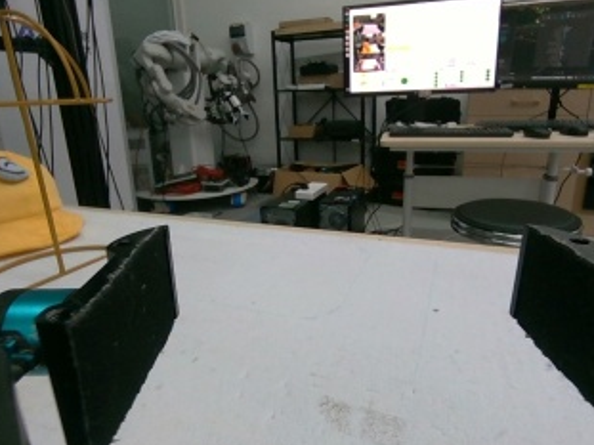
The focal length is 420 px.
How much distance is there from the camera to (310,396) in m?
0.254

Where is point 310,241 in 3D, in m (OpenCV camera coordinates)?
(0.017, 0.024, 0.518)

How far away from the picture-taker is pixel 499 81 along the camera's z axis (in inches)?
64.49

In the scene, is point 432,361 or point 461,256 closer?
point 432,361

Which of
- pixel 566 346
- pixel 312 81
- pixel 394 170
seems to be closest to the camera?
pixel 566 346

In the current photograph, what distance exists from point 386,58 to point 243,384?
1.688m

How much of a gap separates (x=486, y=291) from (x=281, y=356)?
20.1cm

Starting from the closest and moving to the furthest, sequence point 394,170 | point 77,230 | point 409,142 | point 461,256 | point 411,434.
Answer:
point 411,434 < point 461,256 < point 77,230 < point 409,142 < point 394,170

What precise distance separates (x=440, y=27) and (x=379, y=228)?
1.171 metres

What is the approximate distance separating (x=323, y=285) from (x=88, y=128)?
135.2 centimetres

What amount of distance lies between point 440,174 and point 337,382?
254.9 cm

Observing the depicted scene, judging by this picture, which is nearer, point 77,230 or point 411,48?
point 77,230

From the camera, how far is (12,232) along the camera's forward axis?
50.6 cm

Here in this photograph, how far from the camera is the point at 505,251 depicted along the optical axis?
1.518 ft

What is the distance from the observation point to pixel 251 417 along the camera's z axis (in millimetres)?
239

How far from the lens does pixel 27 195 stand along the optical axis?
1.740 feet

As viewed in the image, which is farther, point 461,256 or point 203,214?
point 203,214

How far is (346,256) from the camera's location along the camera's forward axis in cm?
46.4

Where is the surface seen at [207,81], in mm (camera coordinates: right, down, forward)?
(-679, -1074, 3160)

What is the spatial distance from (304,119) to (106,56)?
1712mm

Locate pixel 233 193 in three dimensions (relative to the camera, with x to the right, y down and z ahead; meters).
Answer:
(-0.463, -0.211, 3.081)

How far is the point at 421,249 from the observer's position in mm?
477

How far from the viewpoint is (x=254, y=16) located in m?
3.333
